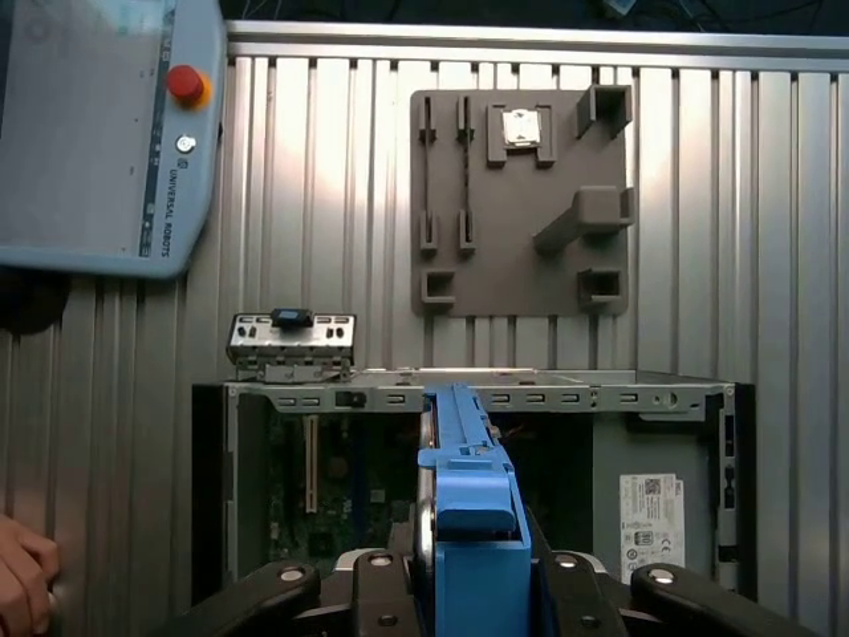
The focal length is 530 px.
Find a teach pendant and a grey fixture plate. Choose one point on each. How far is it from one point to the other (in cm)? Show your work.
Teach pendant: at (93, 133), depth ~ 47.4 cm
Grey fixture plate: at (518, 199), depth ~ 50.2 cm
Difference across the image ~ 39.5 cm
Depth difference = 50.2 - 47.4 = 2.8 cm
Total distance = sqrt(difference across the image**2 + depth difference**2) = sqrt(39.5**2 + 2.8**2) = 39.6 cm
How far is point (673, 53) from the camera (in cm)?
51.8
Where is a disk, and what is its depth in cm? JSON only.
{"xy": [464, 493], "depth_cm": 11.2}
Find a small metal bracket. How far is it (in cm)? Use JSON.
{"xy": [293, 339], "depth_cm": 37.0}
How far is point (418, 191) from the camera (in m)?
0.50
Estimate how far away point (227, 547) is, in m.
0.33
